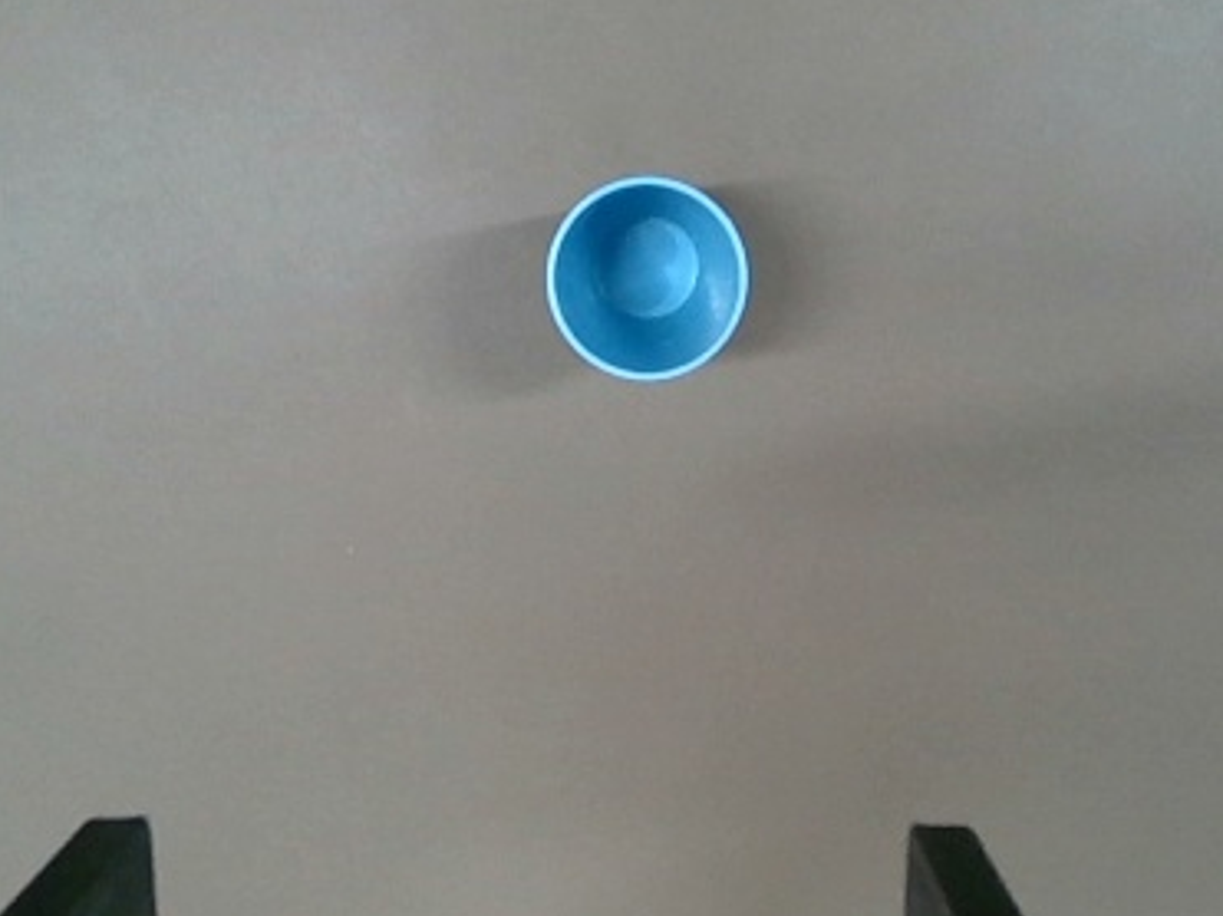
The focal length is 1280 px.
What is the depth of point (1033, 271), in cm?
59.5
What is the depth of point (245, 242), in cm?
59.5
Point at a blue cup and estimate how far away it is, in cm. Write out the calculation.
Location: (647, 258)
Opposite edges: (647, 179), (647, 380)
Span in the image = 380 - 179 = 201 px
Real span ≈ 8.7 cm
Distance from the camera = focal length · real span / span in the image = 1280 · 8.7 / 201 = 55.4 cm
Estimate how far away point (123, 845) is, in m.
0.14
